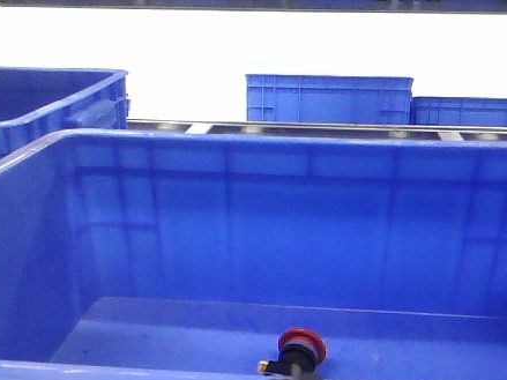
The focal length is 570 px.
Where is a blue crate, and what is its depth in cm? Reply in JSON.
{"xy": [304, 98], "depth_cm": 148.3}
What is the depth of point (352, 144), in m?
0.460
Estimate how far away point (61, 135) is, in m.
0.472
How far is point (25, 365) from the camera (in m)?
0.197
